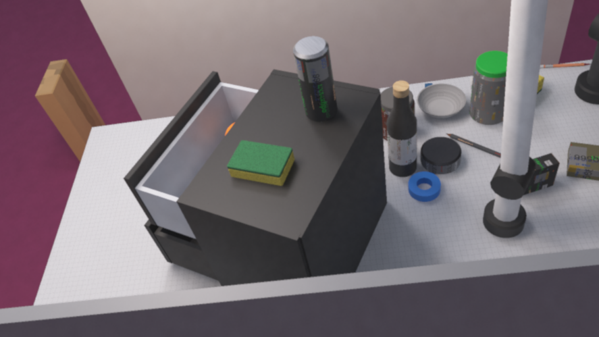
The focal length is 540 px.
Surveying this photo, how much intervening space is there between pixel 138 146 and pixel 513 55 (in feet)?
3.08

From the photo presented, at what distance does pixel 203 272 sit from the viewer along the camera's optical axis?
1059 millimetres

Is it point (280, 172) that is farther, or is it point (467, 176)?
point (467, 176)

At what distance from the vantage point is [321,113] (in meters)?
0.86

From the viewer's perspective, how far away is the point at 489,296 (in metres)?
0.63

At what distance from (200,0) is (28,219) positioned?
122.9 cm

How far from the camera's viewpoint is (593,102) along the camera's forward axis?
1.21 meters

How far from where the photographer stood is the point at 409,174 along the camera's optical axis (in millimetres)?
1165

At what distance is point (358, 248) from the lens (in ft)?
3.33

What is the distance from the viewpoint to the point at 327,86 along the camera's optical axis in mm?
829

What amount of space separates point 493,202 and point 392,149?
224 mm

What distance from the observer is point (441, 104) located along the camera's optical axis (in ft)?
4.23

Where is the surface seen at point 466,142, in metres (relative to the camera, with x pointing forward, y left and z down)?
(1.195, -0.368, -0.058)

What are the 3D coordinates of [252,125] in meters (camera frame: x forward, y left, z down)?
(0.901, 0.078, -0.072)

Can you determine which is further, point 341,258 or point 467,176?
point 467,176

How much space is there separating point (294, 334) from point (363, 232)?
363 millimetres

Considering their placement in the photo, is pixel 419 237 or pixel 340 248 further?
pixel 419 237

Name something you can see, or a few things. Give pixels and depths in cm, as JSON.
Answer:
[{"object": "can", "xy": [440, 155], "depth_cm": 114.7}, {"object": "bowl", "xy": [441, 100], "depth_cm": 130.0}, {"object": "bottle", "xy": [402, 133], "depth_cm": 106.9}, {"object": "jar", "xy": [489, 88], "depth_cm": 114.4}]
